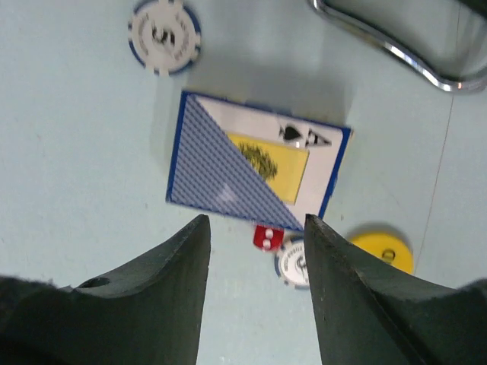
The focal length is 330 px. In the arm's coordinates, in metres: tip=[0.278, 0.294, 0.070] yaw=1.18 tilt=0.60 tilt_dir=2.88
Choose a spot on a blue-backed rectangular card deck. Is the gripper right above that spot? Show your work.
Blue-backed rectangular card deck: pixel (256, 159)
Spot straight below the gripper: (262, 195)
Error right in the picture: about -0.003 m
Error up in the picture: about 0.021 m
Picture right, in the arm's axes = (cos(yaw), sin(yaw)) = (cos(1.18), sin(1.18)) = (0.381, 0.925)
Picture up, in the arm's axes = (-sin(yaw), cos(yaw)) = (-0.925, 0.381)
Move = error right * picture right + error up * picture up = -0.003 * (0.381, 0.925) + 0.021 * (-0.925, 0.381) = (-0.021, 0.005) m
New position = tip + move = (0.278, 0.294) + (-0.021, 0.005) = (0.257, 0.299) m
Length of the move = sqrt((-0.021)^2 + 0.005^2) = 0.022 m
Lined up (within 0.02 m)? 0.022 >= 0.02, so no
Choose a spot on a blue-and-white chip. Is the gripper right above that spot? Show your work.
Blue-and-white chip: pixel (164, 37)
Spot straight below the gripper: (262, 195)
Error right in the picture: about -0.055 m
Error up in the picture: about 0.084 m
Picture right, in the arm's axes = (cos(yaw), sin(yaw)) = (cos(1.18), sin(1.18)) = (0.381, 0.925)
Picture up, in the arm's axes = (-sin(yaw), cos(yaw)) = (-0.925, 0.381)
Move = error right * picture right + error up * picture up = -0.055 * (0.381, 0.925) + 0.084 * (-0.925, 0.381) = (-0.099, -0.019) m
New position = tip + move = (0.278, 0.294) + (-0.099, -0.019) = (0.179, 0.275) m
Length of the move = sqrt((-0.099)^2 + (-0.019)^2) = 0.101 m
Lined up (within 0.02 m)? 0.101 >= 0.02, so no
